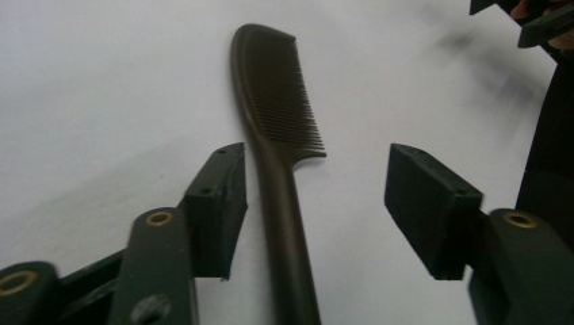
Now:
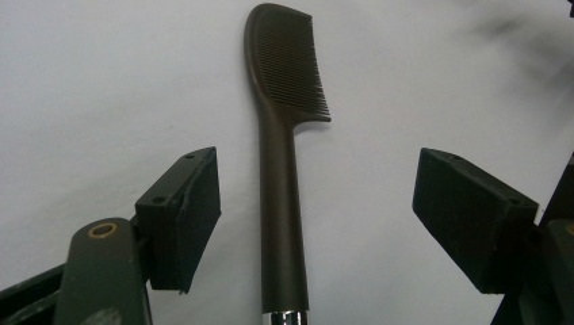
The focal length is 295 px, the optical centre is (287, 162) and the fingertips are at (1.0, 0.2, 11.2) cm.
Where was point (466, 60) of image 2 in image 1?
[434, 75]
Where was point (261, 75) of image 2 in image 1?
[254, 109]
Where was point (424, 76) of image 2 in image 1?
[402, 96]
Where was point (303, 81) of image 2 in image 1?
[295, 113]
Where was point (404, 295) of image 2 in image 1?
out of view
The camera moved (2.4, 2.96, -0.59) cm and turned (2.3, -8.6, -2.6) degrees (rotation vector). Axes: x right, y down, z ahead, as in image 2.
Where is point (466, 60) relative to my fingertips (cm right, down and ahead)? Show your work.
Match in image 1: (434, 75)
Lens distortion: small
Corrected for the turn = (434, 75) rotated by (-2.3, 8.6, 2.6) degrees = (496, 89)
Disparity in x = 496 − 466 = 30 px
Pixels from centre = 496 − 287 = 209 px
Depth = (focal length × move right − pixels from centre × move ahead) ÷ disparity = (295 × 2.4 − 209 × (-0.59)) ÷ 30 = (708 − (-123.31)) ÷ 30 = 831.31 ÷ 30 = 27.7 cm
Right of the camera ≈ 17.0 cm
Down from the camera ≈ -9.7 cm
Offset = (right, down, depth) − fingertips = (17.0, -9.7, 27.7) − (1.0, 0.2, 11.2) = (16.0, -9.9, 16.5) cm
Between the fingers? no
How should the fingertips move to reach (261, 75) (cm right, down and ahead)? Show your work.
Match in image 1: (254, 109)
Lens distortion: small
Corrected for the turn = (254, 109) rotated by (-2.3, 8.6, 2.6) degrees = (301, 121)
Disparity in y = 121 − 75 = 46 px
Pixels from centre = 121 − 162 = -41 px
Depth = (focal length × move down − pixels from centre × move ahead) ÷ disparity = (295 × 2.96 − (-41) × (-0.59)) ÷ 46 = (873.2 − 24.19) ÷ 46 = 849.01 ÷ 46 = 18.5 cm
Right of the camera = (x − centre x) × depth ÷ focal length = (261 − 287) × 18.5 ÷ 295 = -1.6 cm
Down from the camera = (y − centre y) × depth ÷ focal length = (75 − 162) × 18.5 ÷ 295 = -5.5 cm
Offset = (right, down, depth) − fingertips = (-1.6, -5.5, 18.5) − (1.0, 0.2, 11.2) = (-2.6, -5.7, 7.3) cm
Between the fingers? no
